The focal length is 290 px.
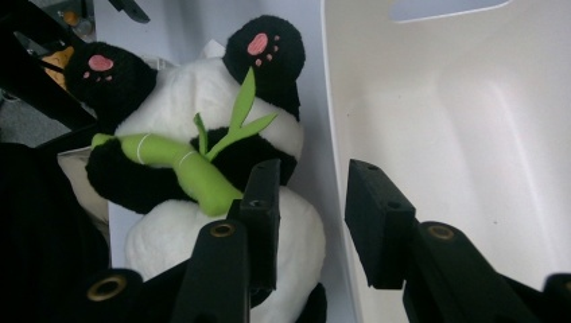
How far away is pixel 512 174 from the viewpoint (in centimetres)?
24.7

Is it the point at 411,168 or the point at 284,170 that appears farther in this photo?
the point at 411,168

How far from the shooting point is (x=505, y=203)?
24.2cm

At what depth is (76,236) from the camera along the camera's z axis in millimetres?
369

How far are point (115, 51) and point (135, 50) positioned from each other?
17.9 cm

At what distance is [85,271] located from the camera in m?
0.365

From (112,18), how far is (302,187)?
0.310 m

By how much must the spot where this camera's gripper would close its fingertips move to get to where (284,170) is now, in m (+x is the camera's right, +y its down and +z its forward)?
(-0.009, 0.000, 0.095)

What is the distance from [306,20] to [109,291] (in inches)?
12.55

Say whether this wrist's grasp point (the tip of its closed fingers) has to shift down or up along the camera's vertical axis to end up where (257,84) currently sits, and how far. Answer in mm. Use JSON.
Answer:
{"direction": "up", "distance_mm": 53}

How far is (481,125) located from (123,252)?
35.4 centimetres

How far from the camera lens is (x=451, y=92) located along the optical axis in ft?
0.893

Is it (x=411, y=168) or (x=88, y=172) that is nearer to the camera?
(x=88, y=172)

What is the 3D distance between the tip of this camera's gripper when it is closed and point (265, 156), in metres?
0.076

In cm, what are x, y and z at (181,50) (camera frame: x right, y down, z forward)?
(-11.7, -12.5, 32.7)

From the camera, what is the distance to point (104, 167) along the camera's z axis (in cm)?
17.6

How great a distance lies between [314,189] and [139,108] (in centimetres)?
15.8

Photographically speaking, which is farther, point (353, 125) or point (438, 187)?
point (353, 125)

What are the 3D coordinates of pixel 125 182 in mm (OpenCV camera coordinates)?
(-98, 13, 179)

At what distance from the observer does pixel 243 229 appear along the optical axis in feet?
0.226

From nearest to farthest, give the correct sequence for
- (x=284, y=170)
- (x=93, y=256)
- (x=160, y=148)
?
(x=160, y=148) → (x=284, y=170) → (x=93, y=256)

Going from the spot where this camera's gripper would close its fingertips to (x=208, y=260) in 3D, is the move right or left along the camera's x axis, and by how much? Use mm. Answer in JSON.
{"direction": "left", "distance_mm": 24}

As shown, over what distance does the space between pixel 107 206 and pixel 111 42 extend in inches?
8.45

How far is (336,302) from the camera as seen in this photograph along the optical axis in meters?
0.246

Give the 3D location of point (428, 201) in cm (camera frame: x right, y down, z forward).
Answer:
(12.5, 3.5, 25.4)

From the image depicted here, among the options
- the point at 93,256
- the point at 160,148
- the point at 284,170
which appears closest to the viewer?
the point at 160,148

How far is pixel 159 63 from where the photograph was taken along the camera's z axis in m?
0.268
